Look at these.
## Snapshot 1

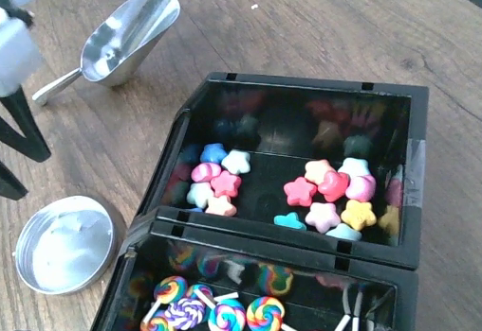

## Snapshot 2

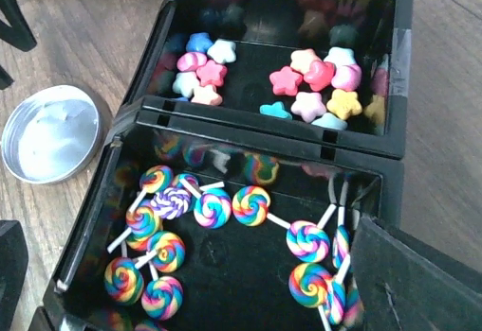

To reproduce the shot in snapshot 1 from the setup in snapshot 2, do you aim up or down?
Up

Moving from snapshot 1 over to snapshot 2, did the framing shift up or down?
Down

